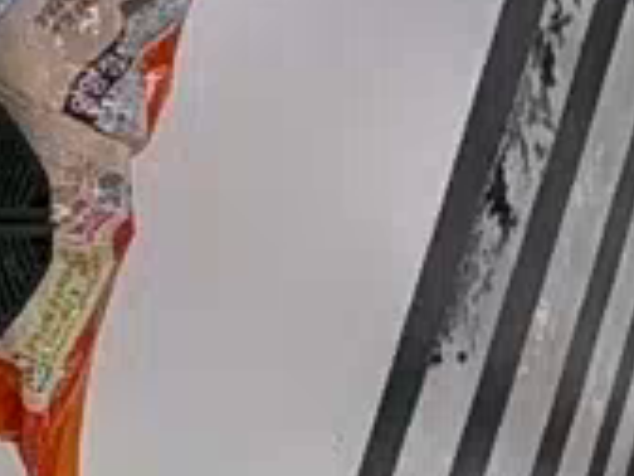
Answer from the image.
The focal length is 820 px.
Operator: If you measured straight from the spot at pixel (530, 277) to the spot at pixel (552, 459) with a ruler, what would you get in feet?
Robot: 3.2 ft.
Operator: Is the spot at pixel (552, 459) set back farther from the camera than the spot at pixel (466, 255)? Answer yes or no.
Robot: Yes.
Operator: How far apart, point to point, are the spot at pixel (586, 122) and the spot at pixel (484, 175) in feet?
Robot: 2.6 ft.
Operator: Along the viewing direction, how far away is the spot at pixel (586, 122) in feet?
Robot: 9.5 ft.
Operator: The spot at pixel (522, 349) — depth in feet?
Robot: 9.2 ft.
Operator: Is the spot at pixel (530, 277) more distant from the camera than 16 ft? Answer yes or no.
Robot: No.
